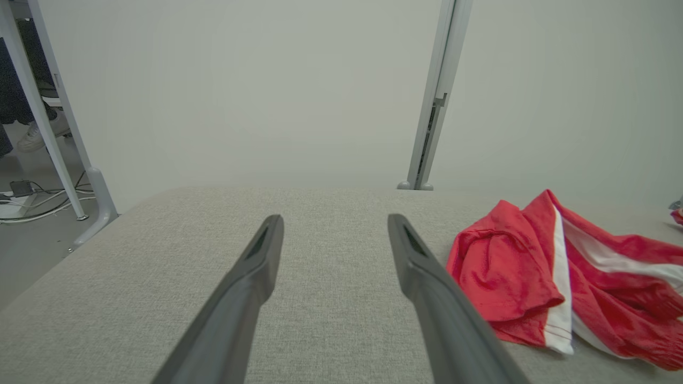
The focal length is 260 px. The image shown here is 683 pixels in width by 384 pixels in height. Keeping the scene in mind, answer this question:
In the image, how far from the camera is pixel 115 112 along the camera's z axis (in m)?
0.730

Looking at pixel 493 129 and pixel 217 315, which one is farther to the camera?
pixel 493 129

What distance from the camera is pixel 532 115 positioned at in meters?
0.752

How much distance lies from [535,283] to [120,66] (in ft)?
3.180

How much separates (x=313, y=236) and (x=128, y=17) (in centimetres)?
75.6

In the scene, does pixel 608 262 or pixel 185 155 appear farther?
pixel 185 155

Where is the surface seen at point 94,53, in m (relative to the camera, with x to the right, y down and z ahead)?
(-0.643, -0.361, 0.664)

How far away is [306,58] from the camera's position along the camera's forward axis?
0.687 metres

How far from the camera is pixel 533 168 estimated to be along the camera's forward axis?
0.825m

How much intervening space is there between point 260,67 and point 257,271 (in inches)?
28.86

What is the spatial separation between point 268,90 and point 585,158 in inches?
39.27

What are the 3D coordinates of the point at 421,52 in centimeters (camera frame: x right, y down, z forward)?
(20.8, -36.1, 68.6)

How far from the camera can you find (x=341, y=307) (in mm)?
230

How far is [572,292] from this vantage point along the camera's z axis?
0.694 feet

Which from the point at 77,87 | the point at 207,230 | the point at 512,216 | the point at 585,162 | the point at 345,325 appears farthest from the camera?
the point at 585,162

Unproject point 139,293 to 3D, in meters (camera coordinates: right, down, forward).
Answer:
(-0.191, 0.096, 0.238)

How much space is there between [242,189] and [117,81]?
58.6cm

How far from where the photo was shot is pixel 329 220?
14.26 inches

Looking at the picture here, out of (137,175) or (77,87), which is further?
(137,175)

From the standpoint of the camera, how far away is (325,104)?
0.738 meters

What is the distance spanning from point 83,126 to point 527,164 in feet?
4.424

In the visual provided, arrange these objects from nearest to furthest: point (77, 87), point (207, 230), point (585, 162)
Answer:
1. point (207, 230)
2. point (77, 87)
3. point (585, 162)

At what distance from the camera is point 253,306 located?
0.234 ft
